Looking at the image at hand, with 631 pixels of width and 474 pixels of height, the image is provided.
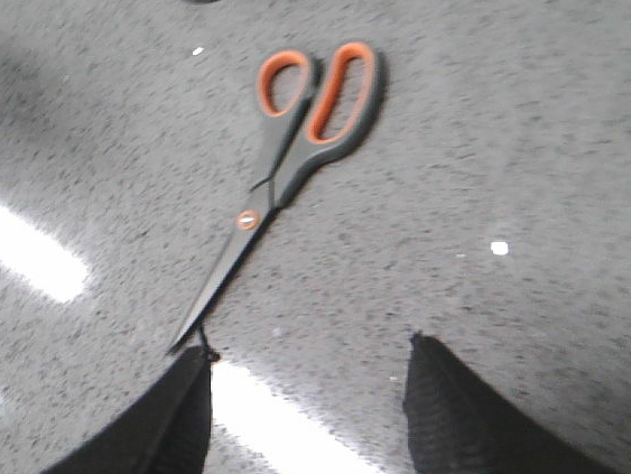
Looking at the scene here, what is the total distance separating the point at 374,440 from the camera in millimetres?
235

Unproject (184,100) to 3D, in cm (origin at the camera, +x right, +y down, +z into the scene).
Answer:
(-8.1, -8.5, 33.9)

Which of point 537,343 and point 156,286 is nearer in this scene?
point 537,343

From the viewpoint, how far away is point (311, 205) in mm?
286

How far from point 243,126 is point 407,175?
10.4 centimetres

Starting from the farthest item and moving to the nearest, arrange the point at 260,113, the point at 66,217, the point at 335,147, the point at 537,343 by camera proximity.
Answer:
the point at 66,217 > the point at 260,113 > the point at 335,147 > the point at 537,343

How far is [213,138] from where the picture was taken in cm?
32.2

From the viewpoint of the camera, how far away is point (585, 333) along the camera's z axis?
22.5 centimetres

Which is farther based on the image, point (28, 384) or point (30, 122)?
point (30, 122)

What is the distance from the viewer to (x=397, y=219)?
268mm

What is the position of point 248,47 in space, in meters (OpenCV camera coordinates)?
(-0.042, -0.117, 0.339)

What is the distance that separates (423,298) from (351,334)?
37mm

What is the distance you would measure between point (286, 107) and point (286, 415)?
6.55 inches

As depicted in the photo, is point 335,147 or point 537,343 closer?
point 537,343

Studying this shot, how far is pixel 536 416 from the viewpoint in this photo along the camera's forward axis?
220 millimetres

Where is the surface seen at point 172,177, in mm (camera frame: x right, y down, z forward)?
(-84, -35, 321)

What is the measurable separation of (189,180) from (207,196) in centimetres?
1.7

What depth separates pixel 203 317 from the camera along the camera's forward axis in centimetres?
28.2

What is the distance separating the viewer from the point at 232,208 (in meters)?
0.30

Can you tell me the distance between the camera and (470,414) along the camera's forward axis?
83 mm

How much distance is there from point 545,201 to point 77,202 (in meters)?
0.27

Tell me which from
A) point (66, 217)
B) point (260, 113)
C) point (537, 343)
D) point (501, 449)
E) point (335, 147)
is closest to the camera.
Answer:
point (501, 449)

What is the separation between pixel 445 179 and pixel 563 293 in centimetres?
7.4
